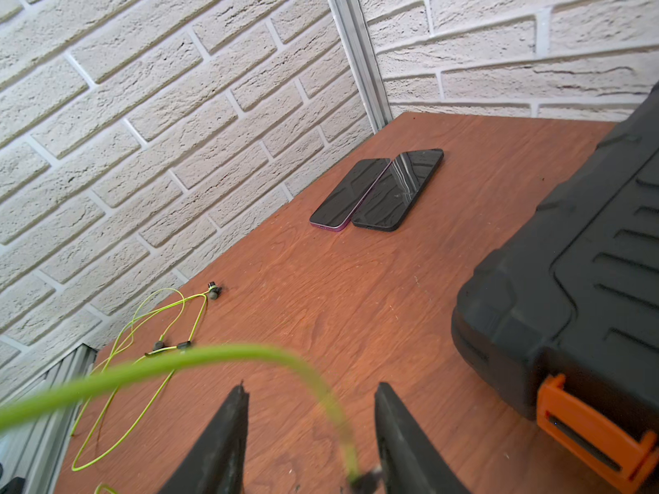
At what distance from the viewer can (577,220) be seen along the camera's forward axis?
0.513 ft

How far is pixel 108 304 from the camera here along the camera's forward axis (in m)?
0.483

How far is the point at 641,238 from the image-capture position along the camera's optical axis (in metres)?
0.136

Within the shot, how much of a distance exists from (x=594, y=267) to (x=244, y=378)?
277 millimetres

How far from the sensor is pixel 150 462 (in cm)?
26.1

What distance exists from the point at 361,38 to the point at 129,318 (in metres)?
0.666

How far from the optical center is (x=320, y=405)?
22.6cm

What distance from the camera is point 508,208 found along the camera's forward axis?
27.6 centimetres

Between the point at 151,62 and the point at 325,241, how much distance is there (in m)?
0.371

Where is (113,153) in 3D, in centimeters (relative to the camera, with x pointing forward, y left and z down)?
(41.7, 34.2, -13.8)

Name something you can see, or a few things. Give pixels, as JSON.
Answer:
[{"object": "plug", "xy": [362, 481]}, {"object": "cord", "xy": [144, 372]}]

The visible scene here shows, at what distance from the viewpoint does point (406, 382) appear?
0.690 feet

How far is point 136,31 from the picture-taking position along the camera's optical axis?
38.4cm

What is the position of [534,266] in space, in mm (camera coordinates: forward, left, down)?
(150, -105, 9)

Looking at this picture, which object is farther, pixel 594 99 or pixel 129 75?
pixel 129 75

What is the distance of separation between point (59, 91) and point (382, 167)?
0.474m

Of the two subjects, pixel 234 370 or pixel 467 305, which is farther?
pixel 234 370

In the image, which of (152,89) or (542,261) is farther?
(152,89)
